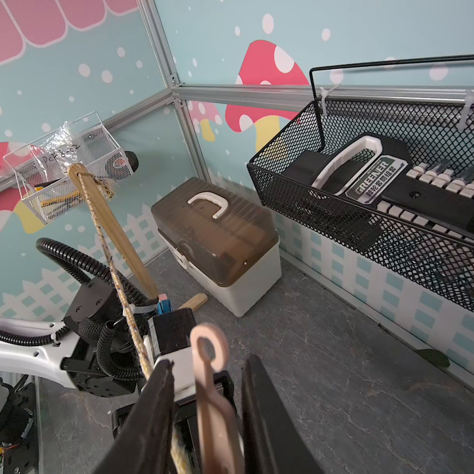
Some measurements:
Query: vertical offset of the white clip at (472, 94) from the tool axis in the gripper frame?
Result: 82 millimetres up
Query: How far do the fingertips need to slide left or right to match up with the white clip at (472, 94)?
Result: 260 millimetres right
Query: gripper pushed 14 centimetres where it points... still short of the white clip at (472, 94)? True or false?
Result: true
